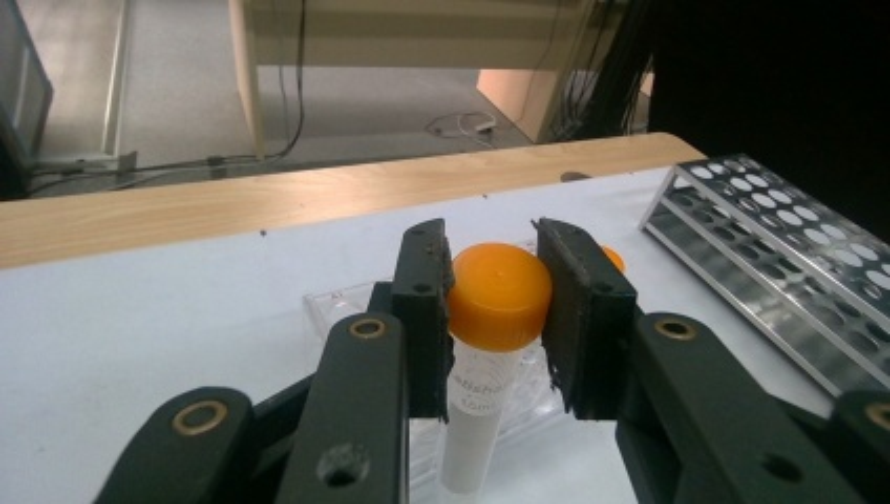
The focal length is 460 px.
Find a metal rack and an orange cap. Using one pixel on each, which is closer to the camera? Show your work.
Metal rack: pixel (739, 246), depth ≈ 36.6 cm
Orange cap: pixel (498, 297), depth ≈ 9.6 cm
Comparison: 9.6 < 36.6
Closer: orange cap
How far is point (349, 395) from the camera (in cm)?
5.8
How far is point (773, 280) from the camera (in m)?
0.341
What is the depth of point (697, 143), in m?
1.297
